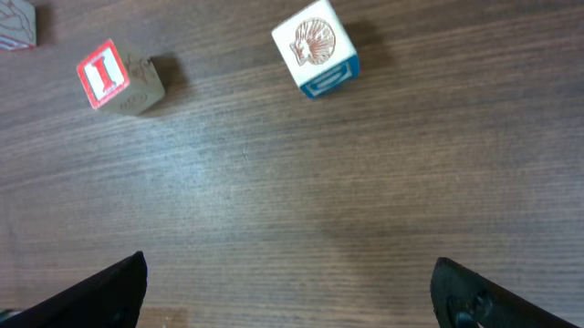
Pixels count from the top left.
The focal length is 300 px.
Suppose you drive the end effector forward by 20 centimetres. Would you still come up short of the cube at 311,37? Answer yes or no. no
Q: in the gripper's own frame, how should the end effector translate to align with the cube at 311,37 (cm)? That's 1.0 centimetres right and 6.7 centimetres up.
